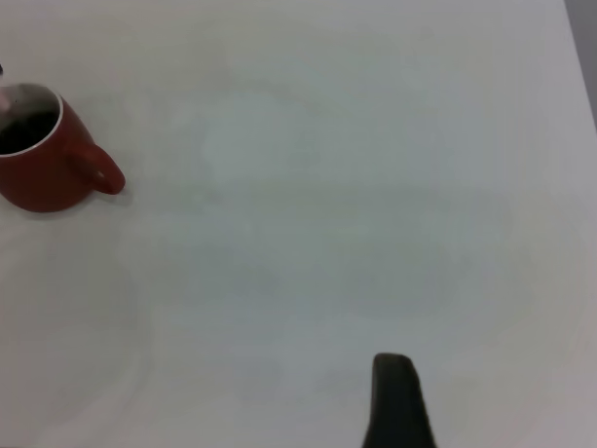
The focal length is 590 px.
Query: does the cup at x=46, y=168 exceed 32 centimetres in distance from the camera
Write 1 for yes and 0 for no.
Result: 1
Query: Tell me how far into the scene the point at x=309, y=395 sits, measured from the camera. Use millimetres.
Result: around 464 millimetres
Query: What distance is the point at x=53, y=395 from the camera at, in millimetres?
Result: around 462 millimetres
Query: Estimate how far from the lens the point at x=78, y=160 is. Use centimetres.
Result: around 50.2 centimetres
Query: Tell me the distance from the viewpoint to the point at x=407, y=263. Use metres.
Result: around 0.524 metres
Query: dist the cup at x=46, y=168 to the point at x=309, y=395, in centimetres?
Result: around 28.6 centimetres
